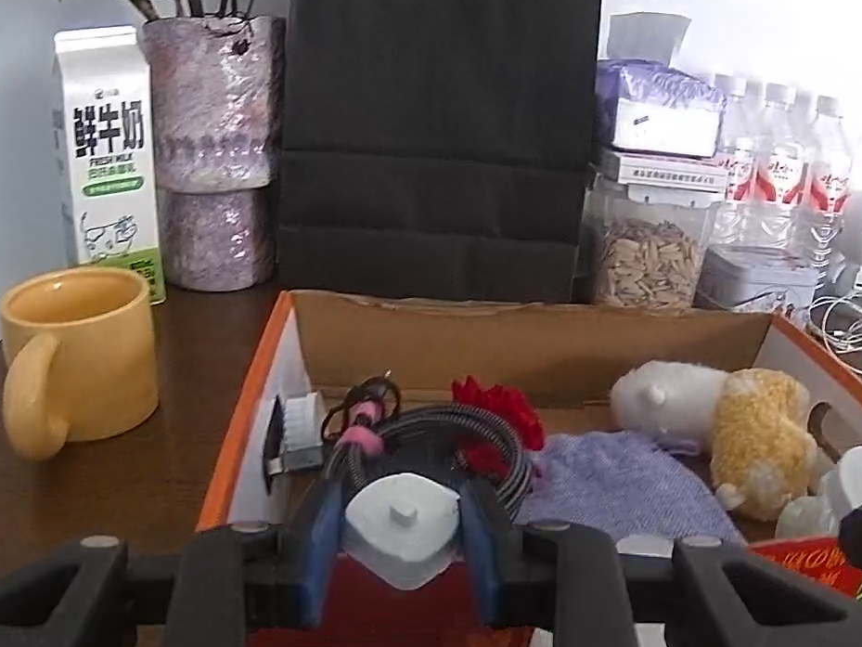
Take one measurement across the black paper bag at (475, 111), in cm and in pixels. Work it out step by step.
Physical span ≈ 25.0 cm
Endpoints: (283, 100), (593, 118)
Apparent span = √((593 − 283)² + (118 − 100)²) = 311 px
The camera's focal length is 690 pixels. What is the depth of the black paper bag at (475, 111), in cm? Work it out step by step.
Depth = focal length × physical span / apparent span = 690 × 25.0 / 311 = 55.5 cm
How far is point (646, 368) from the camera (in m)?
0.389
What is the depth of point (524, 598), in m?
0.095
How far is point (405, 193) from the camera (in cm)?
56.3
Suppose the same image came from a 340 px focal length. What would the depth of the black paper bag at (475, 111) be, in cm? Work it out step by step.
Depth = focal length × physical span / apparent span = 340 × 25.0 / 311 = 27.3 cm
